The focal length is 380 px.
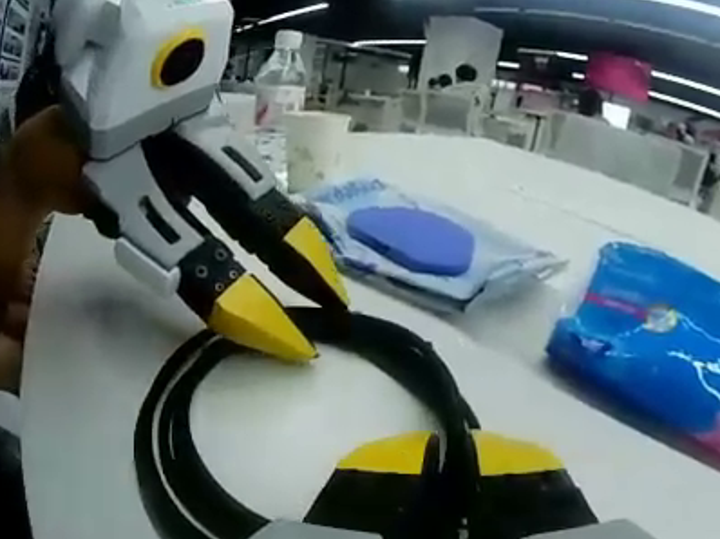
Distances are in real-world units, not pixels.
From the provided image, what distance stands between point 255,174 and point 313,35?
17.758ft

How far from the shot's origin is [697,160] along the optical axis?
1.642 m

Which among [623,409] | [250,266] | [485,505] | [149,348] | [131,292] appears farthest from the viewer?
[250,266]

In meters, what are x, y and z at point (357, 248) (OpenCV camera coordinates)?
(-0.002, -0.015, 0.276)

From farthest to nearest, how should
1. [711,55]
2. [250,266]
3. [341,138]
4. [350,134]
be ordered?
[711,55]
[350,134]
[341,138]
[250,266]

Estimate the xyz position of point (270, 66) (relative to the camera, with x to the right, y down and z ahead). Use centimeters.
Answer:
(-11.3, -22.7, 38.9)

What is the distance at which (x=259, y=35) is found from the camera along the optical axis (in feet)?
15.366

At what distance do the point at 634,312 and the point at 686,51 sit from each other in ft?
17.229

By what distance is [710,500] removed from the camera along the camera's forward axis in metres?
0.087

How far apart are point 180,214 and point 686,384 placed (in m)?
0.237

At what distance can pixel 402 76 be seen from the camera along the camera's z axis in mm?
4610

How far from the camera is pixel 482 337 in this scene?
0.650ft

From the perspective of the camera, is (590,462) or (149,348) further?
(149,348)

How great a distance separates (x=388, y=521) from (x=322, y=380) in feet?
0.336

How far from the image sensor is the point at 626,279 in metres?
0.164

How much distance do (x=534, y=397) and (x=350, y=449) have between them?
0.088m

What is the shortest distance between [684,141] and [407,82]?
3521mm

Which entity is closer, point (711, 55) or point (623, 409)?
point (623, 409)

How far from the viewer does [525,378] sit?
168 millimetres

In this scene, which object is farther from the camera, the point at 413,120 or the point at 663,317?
the point at 413,120

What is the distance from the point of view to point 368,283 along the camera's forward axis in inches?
9.60

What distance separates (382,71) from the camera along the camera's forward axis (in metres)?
4.637

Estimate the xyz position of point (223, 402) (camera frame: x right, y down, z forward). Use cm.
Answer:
(-5.9, 5.4, 14.8)
